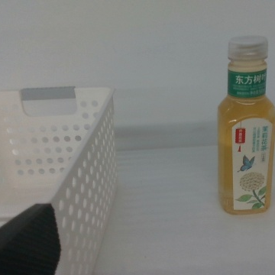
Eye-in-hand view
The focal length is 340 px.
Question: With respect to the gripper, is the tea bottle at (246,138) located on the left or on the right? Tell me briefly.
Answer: Going by the photo, right.

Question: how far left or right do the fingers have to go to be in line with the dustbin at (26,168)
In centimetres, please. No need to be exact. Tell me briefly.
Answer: Close to 22 cm to the left.

